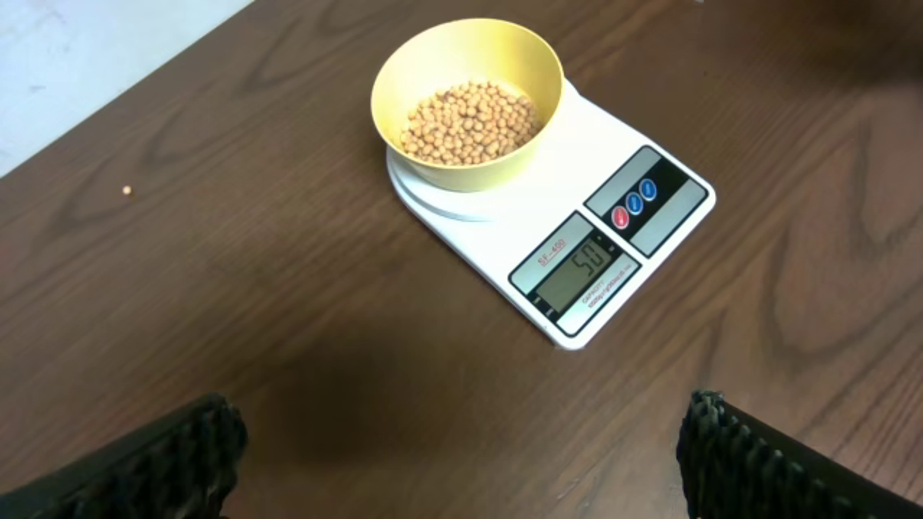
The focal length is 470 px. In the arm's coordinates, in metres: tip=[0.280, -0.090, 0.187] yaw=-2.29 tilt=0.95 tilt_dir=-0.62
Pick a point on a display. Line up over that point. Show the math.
Display: pixel (587, 261)
Where the gripper would land: (508, 476)
Error right in the image ≈ 0.055 m
Error up in the image ≈ 0.123 m
Image right, in the arm's axes = (cos(yaw), sin(yaw)) = (cos(-2.29), sin(-2.29)) = (-0.659, -0.752)
Image up, in the arm's axes = (-sin(yaw), cos(yaw)) = (0.752, -0.659)
Move = error right × image right + error up × image up = 0.055 × (-0.659, -0.752) + 0.123 × (0.752, -0.659) = (0.056, -0.122) m
Goal = tip + move = (0.280, -0.090) + (0.056, -0.122) = (0.336, -0.212) m
Distance to move = √(0.056² + (-0.122)²) = 0.134 m
Lined up before moving (within 0.02 m)? 0.134 ≥ 0.02, so no
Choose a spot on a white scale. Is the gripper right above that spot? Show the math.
White scale: pixel (566, 235)
Where the gripper would land: (508, 476)
Error right in the image ≈ 0.043 m
Error up in the image ≈ 0.140 m
Image right, in the arm's axes = (cos(yaw), sin(yaw)) = (cos(-2.29), sin(-2.29)) = (-0.659, -0.752)
Image up, in the arm's axes = (-sin(yaw), cos(yaw)) = (0.752, -0.659)
Move = error right × image right + error up × image up = 0.043 × (-0.659, -0.752) + 0.140 × (0.752, -0.659) = (0.077, -0.125) m
Goal = tip + move = (0.280, -0.090) + (0.077, -0.125) = (0.357, -0.215) m
Distance to move = √(0.077² + (-0.125)²) = 0.147 m
Lined up (within 0.02 m)? 0.147 ≥ 0.02, so no
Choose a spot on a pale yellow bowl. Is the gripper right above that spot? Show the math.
Pale yellow bowl: pixel (469, 49)
Where the gripper would land: (508, 476)
Error right in the image ≈ -0.014 m
Error up in the image ≈ 0.263 m
Image right, in the arm's axes = (cos(yaw), sin(yaw)) = (cos(-2.29), sin(-2.29)) = (-0.659, -0.752)
Image up, in the arm's axes = (-sin(yaw), cos(yaw)) = (0.752, -0.659)
Move = error right × image right + error up × image up = -0.014 × (-0.659, -0.752) + 0.263 × (0.752, -0.659) = (0.207, -0.163) m
Goal = tip + move = (0.280, -0.090) + (0.207, -0.163) = (0.487, -0.253) m
Distance to move = √(0.207² + (-0.163)²) = 0.263 m
Lined up (within 0.02 m)? 0.263 ≥ 0.02, so no
